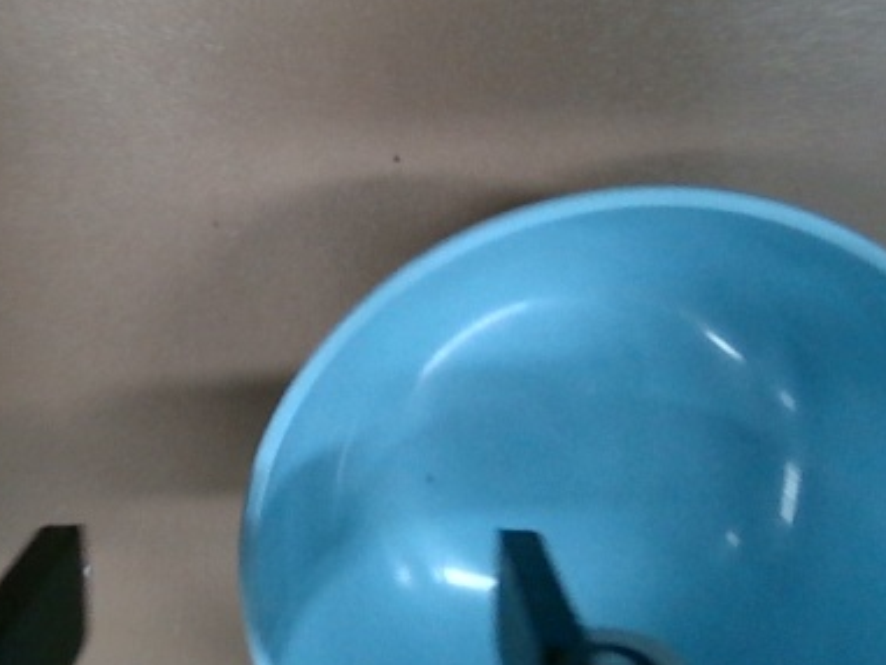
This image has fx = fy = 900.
Measured sideways from the fingers, the position of the blue bowl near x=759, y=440 is 9.8 cm right.
The remaining forward travel before the fingers are even with the blue bowl is 2.8 cm.
In gripper coordinates, the vertical delta from the gripper's pointing axis to the blue bowl is 2.1 cm up.
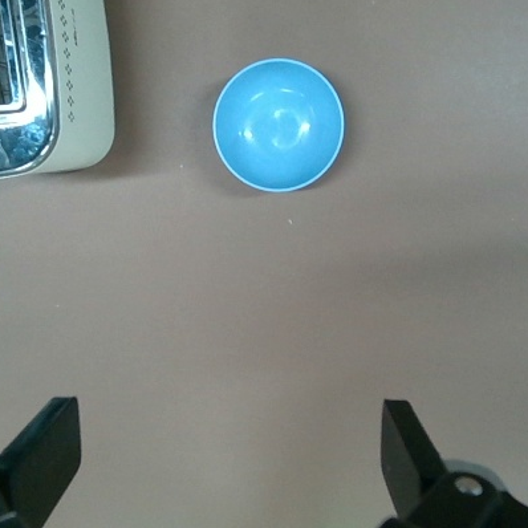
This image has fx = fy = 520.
Measured sideways from the fingers, the position of the blue bowl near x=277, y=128 is 2.6 cm right.
The remaining forward travel before the fingers are even with the blue bowl is 41.6 cm.
In gripper coordinates, the vertical delta from the gripper's pointing axis to the blue bowl is 14.6 cm up.
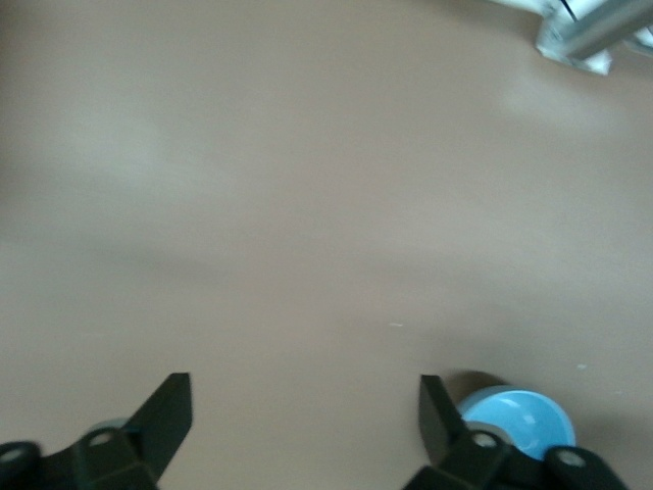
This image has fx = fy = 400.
Measured sideways from the fingers, the position of the blue bowl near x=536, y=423 is 24.6 cm right.
The remaining forward travel before the fingers are even with the blue bowl is 27.2 cm.
In gripper coordinates, the vertical delta from the gripper's pointing axis to the blue bowl is 16.1 cm down.
